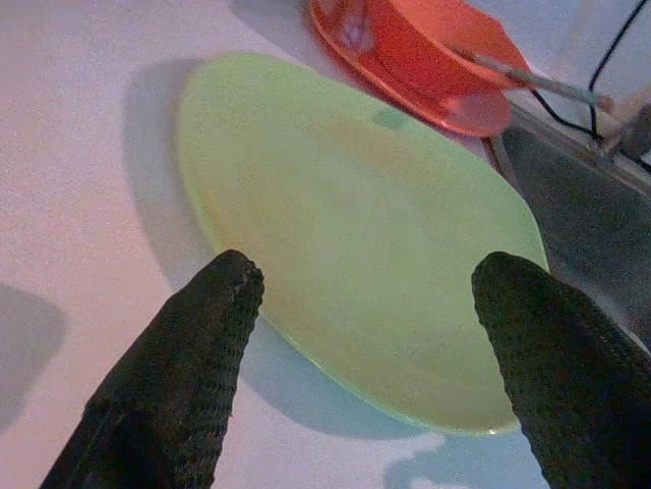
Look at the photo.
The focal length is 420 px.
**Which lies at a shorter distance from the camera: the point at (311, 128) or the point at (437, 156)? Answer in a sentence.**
The point at (311, 128) and the point at (437, 156) differ in depth, and the closer of them is the point at (311, 128).

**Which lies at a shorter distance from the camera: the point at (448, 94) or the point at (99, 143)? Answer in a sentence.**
The point at (448, 94) and the point at (99, 143) differ in depth, and the closer of them is the point at (99, 143).

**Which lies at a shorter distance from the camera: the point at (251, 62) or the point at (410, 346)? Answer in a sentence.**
The point at (251, 62) and the point at (410, 346) differ in depth, and the closer of them is the point at (410, 346).

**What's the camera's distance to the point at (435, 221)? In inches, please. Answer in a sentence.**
In this image, the depth of the point at (435, 221) is roughly 9.8 in.

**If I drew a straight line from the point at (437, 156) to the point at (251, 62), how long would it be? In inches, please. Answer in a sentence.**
The distance separating the point at (437, 156) and the point at (251, 62) is roughly 5.5 in.

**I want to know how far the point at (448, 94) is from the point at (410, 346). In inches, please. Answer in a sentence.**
From the point at (448, 94) to the point at (410, 346) it is 10.0 in.

